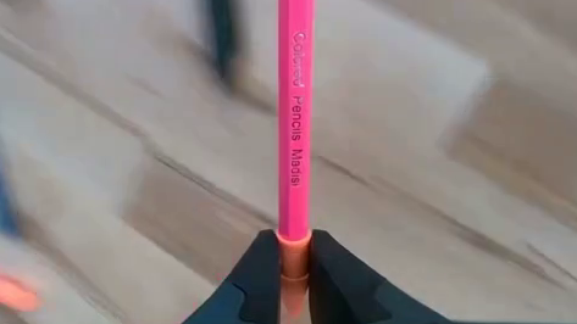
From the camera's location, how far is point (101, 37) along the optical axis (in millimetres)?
173

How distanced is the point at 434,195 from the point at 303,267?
7.7 cm

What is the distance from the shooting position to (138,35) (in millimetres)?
169

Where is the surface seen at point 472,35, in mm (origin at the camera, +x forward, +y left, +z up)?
(142, -63, 43)

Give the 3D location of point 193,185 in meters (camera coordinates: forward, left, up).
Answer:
(0.172, 0.042, -0.011)

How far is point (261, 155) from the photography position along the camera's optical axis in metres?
0.16

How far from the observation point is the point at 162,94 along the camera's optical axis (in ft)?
0.56

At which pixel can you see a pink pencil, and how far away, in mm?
(290, 96), 87 mm

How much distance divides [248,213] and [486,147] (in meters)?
0.09

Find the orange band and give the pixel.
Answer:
[290,260]

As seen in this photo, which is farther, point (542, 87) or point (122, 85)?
point (122, 85)

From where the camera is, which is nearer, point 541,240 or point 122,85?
point 541,240

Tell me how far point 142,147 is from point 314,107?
0.261 ft

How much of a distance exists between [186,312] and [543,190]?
0.15m

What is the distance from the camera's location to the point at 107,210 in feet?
0.60

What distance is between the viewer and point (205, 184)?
17.0 cm

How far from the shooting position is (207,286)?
0.578 ft

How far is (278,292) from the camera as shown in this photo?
0.07 meters

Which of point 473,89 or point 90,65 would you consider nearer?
point 473,89
